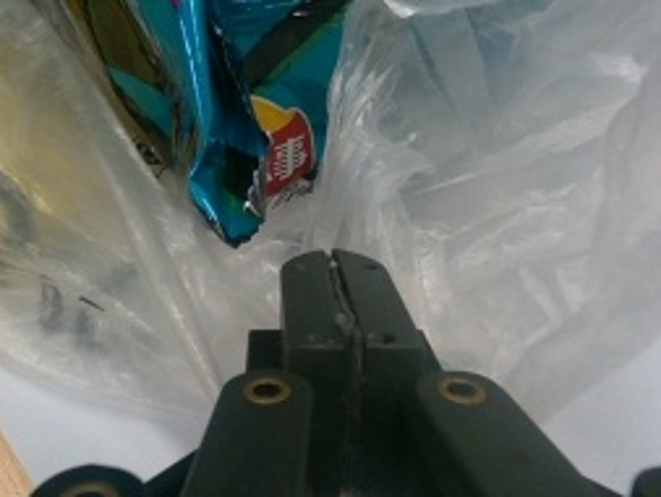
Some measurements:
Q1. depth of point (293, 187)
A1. 12.9 centimetres.

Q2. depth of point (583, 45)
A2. 17.8 centimetres.

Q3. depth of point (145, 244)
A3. 14.0 centimetres.

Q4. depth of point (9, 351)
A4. 14.3 centimetres.

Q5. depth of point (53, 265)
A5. 14.4 centimetres.

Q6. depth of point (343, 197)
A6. 13.6 centimetres.

